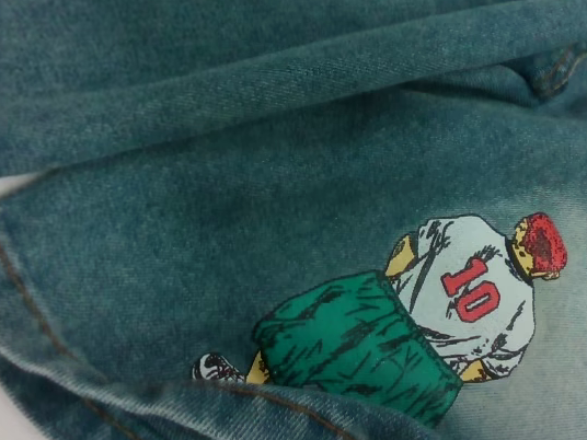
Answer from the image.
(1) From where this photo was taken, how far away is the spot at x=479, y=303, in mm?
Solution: Approx. 242 mm
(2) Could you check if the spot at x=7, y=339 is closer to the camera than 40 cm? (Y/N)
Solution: Y
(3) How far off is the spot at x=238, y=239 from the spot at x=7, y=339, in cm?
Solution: Approx. 7 cm
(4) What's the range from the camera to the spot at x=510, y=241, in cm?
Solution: Approx. 26 cm
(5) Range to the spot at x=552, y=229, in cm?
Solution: Approx. 27 cm
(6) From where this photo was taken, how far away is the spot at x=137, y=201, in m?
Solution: Approx. 0.19 m
